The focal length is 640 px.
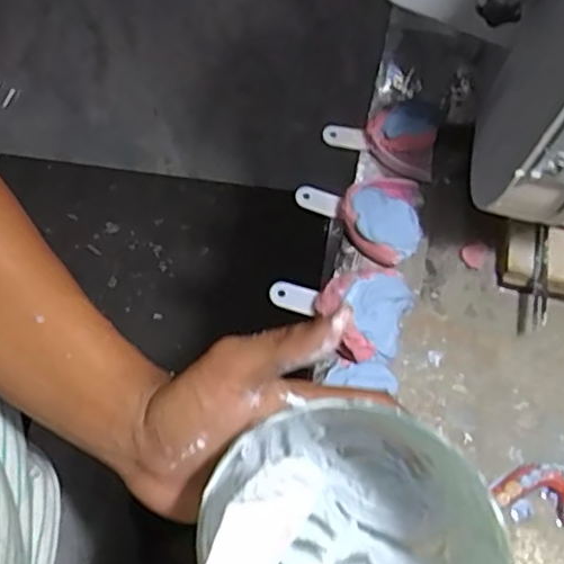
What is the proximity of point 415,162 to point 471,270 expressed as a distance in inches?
3.96

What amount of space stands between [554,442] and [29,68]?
5.488ft

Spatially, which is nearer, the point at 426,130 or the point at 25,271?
the point at 25,271

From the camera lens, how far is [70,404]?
32.8 centimetres

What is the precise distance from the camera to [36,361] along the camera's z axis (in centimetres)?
32.8

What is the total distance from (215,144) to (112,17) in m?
0.520

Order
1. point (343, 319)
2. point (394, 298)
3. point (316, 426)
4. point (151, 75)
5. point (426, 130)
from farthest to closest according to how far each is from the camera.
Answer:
point (151, 75), point (426, 130), point (394, 298), point (316, 426), point (343, 319)

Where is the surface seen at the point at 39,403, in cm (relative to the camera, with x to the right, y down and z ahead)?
(-12.6, 6.3, 33.5)

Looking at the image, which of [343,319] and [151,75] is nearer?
[343,319]

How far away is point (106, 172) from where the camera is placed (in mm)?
1552

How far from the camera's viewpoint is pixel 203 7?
6.221ft

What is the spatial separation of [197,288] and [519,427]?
106.8 centimetres

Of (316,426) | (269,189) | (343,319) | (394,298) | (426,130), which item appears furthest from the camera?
(269,189)

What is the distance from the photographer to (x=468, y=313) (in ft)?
1.608

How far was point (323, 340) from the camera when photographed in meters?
0.290

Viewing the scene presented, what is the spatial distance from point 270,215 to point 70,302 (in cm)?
112.9

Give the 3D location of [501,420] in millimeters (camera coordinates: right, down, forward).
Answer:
(151, 95, 455)

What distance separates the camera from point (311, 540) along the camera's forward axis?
1.176ft

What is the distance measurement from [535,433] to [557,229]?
0.152 metres

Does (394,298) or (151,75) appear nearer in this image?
(394,298)

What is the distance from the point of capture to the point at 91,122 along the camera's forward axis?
162.1 centimetres

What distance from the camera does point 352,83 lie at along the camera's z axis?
1.784 meters

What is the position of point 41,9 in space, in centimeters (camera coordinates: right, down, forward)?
(-68.9, -77.9, 177.8)
